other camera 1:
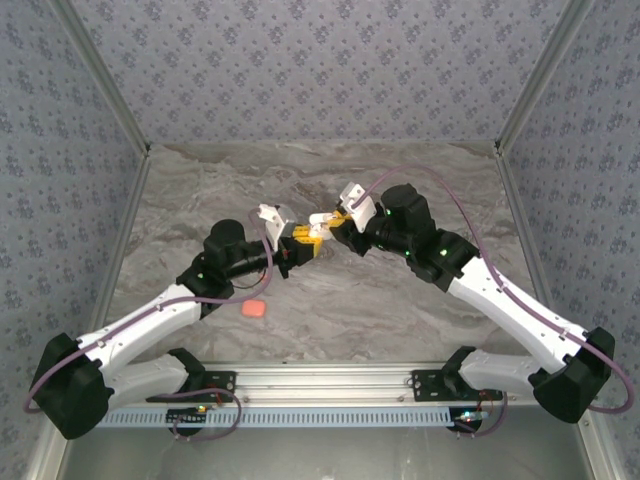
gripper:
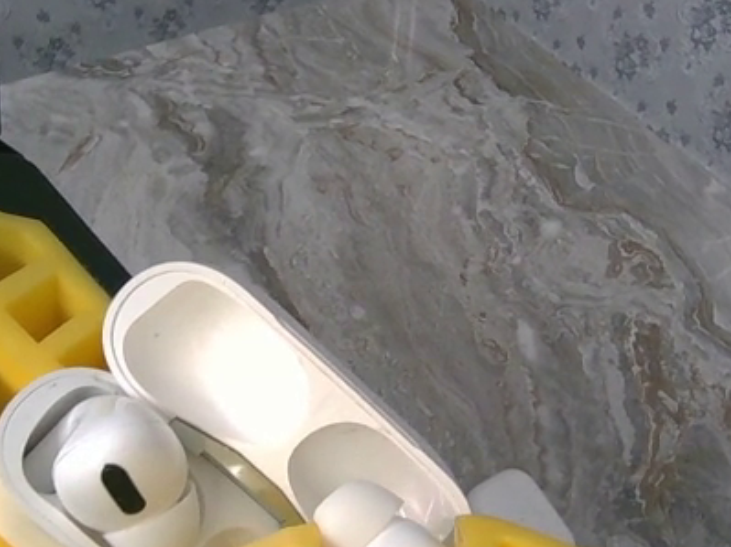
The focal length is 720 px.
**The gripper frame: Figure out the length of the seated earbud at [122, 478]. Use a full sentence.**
Measured end to end, the seated earbud at [122, 478] is approximately 2.3 cm.

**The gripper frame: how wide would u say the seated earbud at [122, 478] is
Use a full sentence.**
The physical width of the seated earbud at [122, 478] comes out to 1.5 cm.

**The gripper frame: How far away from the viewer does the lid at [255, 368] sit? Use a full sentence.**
The picture puts the lid at [255, 368] at a depth of 9.6 cm.

